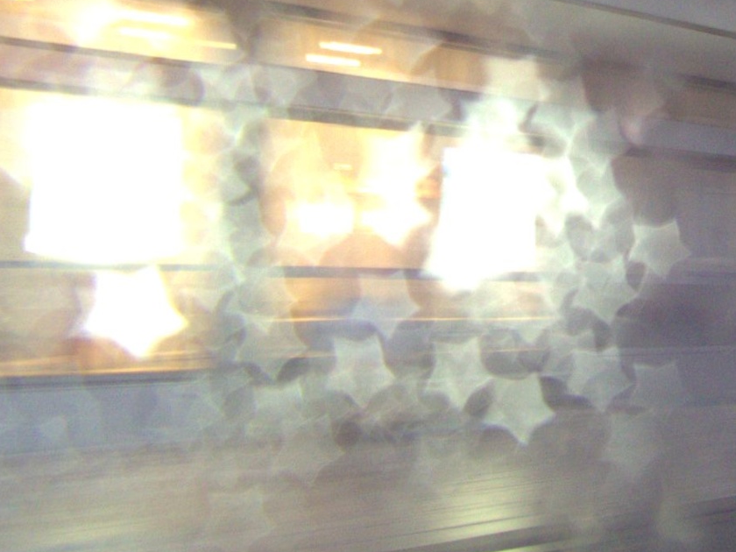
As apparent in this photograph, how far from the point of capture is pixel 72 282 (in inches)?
299

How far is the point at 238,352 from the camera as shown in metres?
7.55

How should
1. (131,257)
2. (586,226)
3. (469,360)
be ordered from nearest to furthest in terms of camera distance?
1. (131,257)
2. (469,360)
3. (586,226)

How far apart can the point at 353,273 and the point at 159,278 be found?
1738 millimetres

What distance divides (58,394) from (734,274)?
703 cm

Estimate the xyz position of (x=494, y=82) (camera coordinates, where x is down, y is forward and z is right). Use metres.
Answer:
(-1.87, 8.57, 1.28)

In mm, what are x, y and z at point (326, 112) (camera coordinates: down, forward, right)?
(-1379, 7719, -342)

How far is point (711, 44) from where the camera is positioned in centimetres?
803

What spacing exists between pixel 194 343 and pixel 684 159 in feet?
17.9

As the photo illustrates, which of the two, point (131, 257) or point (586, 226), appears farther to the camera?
point (586, 226)

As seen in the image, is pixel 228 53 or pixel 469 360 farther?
pixel 469 360

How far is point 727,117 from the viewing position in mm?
9414

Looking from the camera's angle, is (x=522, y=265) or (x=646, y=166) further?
(x=646, y=166)

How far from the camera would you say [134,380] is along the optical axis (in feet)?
23.8

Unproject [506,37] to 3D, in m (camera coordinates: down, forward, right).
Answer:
(-2.26, 8.33, 1.36)

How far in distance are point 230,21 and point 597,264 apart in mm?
4367

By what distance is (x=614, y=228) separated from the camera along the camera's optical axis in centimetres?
923

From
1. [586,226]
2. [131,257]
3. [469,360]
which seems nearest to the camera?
[131,257]

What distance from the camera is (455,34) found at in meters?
8.25

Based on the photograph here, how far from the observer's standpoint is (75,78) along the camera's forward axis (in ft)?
23.3

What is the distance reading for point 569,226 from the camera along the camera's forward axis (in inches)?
329

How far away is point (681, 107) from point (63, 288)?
6392 millimetres

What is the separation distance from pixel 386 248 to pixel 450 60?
193 centimetres
